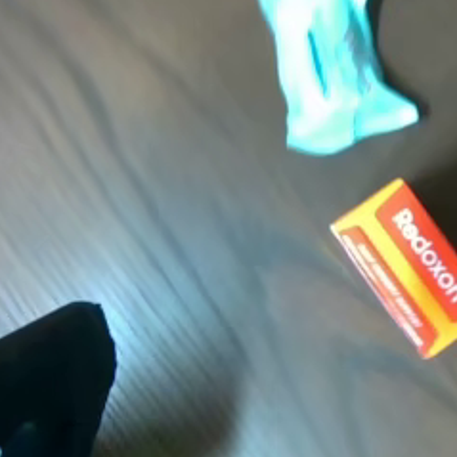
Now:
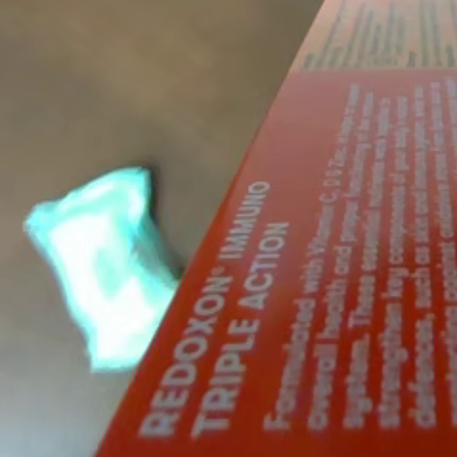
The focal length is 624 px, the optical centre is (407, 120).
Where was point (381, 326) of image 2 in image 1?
moved
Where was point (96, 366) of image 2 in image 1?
[289, 146]
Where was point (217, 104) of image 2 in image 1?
out of view
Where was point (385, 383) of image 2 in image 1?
moved
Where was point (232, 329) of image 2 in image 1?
on the gripper
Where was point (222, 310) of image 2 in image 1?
on the gripper
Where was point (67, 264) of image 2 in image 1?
[283, 32]
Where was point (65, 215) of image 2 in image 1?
out of view
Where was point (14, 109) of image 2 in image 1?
out of view
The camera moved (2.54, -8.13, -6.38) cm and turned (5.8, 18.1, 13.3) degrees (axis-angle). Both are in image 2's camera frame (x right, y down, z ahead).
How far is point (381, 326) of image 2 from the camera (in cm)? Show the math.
Match in image 1: it moved, so can't triangulate
Depth by eye: about 6.4 cm
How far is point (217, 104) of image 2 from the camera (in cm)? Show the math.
Match in image 1: out of view, so can't triangulate
Depth by eye: about 51.4 cm
